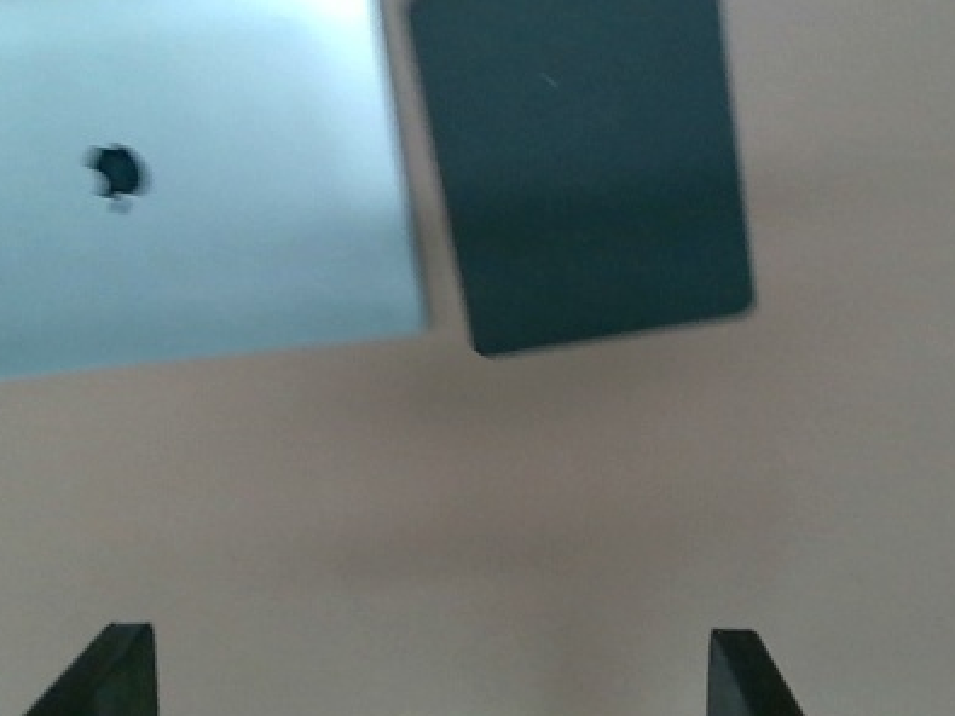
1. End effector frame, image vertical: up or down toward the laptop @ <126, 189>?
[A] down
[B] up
B
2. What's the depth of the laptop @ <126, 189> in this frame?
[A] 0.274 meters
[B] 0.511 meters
B
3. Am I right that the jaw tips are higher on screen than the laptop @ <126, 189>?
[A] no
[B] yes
A
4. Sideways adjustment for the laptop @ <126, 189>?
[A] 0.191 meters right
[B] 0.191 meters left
B
